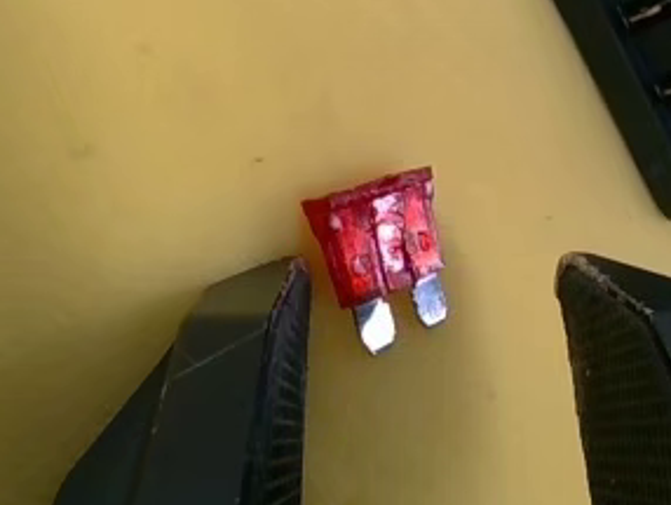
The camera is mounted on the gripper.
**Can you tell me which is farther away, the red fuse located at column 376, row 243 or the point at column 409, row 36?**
the point at column 409, row 36

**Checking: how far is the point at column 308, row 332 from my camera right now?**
97 millimeters

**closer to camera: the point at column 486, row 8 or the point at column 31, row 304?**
the point at column 31, row 304

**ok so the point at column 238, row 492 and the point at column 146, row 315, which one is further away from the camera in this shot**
the point at column 146, row 315

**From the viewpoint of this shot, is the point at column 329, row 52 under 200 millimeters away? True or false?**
true

